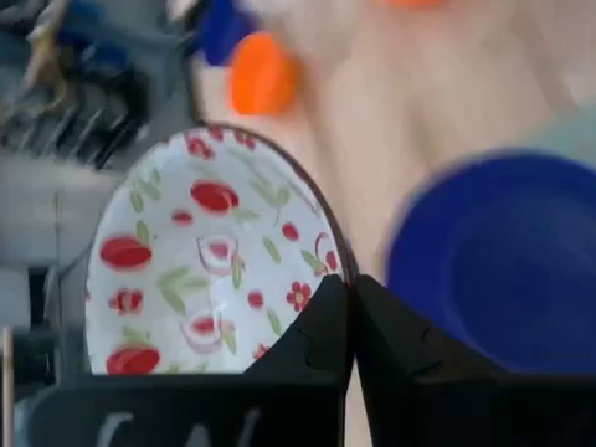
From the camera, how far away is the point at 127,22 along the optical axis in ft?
9.11

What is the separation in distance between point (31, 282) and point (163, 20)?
236.6 cm

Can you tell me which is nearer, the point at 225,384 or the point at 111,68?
the point at 225,384

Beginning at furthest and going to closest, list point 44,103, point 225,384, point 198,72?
point 44,103, point 198,72, point 225,384

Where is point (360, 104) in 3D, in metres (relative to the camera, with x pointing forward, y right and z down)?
(0.489, 0.077, -0.144)

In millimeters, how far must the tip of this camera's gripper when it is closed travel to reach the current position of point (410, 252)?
113

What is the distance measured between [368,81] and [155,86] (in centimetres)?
283.0

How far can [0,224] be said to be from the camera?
337.7cm

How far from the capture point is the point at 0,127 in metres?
2.86

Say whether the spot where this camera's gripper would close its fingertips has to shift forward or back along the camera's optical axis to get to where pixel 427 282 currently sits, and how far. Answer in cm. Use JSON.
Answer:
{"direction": "forward", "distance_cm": 10.5}

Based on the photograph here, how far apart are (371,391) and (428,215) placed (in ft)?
0.47

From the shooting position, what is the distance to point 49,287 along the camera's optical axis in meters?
3.43

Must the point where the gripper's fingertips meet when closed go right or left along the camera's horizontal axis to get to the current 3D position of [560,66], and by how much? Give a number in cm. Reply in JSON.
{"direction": "right", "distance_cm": 20.9}

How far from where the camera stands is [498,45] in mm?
370

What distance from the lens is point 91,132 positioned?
118.48 inches

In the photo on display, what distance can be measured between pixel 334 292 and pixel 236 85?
1.911ft

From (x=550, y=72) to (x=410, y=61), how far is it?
0.15 meters

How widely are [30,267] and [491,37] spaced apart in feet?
12.88

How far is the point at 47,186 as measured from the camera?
11.710 feet

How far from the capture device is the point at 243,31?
2.137ft

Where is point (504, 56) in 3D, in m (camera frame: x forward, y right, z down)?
(0.366, 0.193, -0.156)

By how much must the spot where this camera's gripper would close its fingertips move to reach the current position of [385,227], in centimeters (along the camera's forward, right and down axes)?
(34.2, 8.4, -1.5)

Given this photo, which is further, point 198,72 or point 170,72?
point 170,72

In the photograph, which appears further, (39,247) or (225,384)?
(39,247)

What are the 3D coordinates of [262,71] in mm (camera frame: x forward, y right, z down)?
(604, -52, -227)

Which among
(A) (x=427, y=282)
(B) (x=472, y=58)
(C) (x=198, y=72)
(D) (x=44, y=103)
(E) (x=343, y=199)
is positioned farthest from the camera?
(D) (x=44, y=103)

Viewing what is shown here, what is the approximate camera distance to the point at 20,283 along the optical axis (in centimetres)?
336.8
